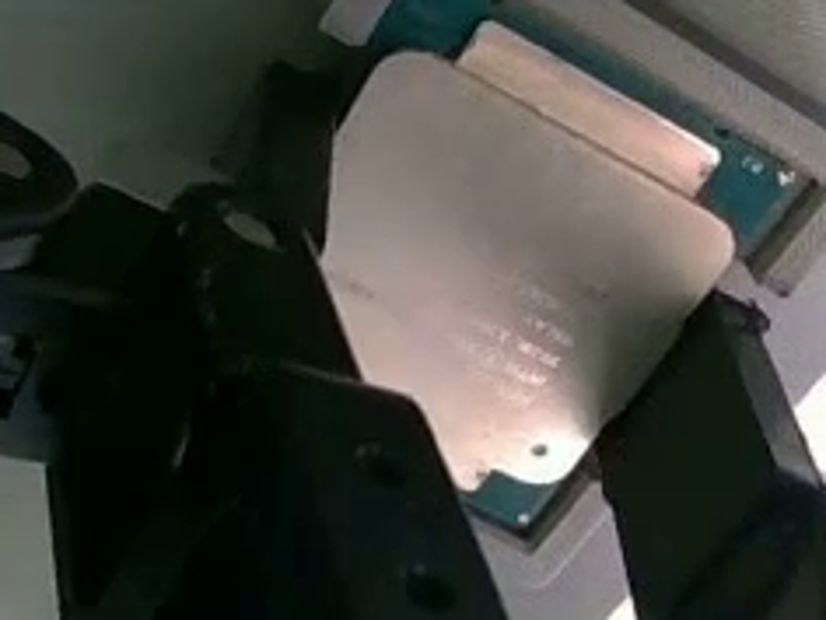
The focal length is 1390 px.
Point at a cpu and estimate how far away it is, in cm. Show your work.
Pixel: (530, 310)
Endpoints: (335, 130), (648, 371)
Apparent size = √((648 − 335)² + (371 − 130)²) = 395 px
Actual size ≈ 4.2 cm
Depth = focal length × actual size ÷ apparent size = 1390 × 4.2 ÷ 395 = 14.8 cm
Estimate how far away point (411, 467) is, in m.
0.089
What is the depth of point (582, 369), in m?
0.147
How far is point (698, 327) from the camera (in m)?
0.145
